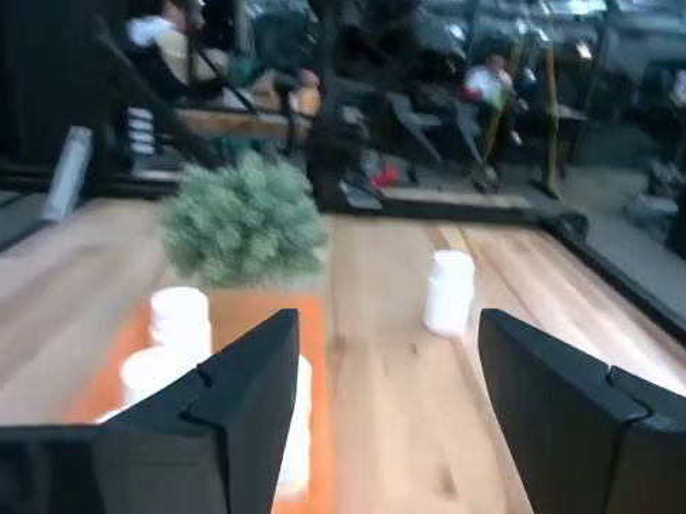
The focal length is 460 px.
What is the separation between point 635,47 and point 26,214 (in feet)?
15.860

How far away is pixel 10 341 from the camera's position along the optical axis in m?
0.385

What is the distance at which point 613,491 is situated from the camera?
0.202 ft

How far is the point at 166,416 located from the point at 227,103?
6.340ft

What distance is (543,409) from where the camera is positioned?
3.08 inches

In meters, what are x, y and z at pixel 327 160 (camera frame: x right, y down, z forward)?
(-0.023, -0.151, 0.730)

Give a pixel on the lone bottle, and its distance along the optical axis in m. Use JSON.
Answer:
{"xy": [449, 291], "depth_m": 0.431}

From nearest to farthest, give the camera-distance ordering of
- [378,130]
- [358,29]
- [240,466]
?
[240,466] < [378,130] < [358,29]

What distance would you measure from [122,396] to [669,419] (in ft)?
0.864

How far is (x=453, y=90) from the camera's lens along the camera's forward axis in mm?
475

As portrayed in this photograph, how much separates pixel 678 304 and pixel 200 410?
3077 millimetres

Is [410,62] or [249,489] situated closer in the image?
[249,489]

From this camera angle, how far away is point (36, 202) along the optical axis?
0.700 meters

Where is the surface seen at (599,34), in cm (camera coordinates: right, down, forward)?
(226.5, -196.1, 400.5)

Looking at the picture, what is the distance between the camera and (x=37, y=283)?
478 mm

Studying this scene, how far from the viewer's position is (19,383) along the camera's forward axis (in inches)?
13.46

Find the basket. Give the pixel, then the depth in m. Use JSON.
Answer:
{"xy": [309, 336], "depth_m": 0.330}

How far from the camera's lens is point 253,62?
1912 millimetres

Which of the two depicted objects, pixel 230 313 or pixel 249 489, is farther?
pixel 230 313
